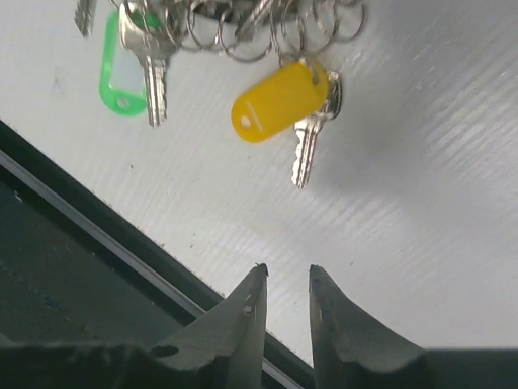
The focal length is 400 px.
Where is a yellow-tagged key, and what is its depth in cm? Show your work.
Pixel: (292, 94)
Endpoints: (234, 125), (326, 74)
Apparent span = √((326 − 234)² + (125 − 74)²) = 105 px
True span ≈ 4.7 cm
Distance = focal length × true span ÷ apparent span = 400 × 4.7 ÷ 105 = 17.9 cm
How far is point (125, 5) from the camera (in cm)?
16.6
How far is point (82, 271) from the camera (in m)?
0.248
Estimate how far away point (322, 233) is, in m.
0.197
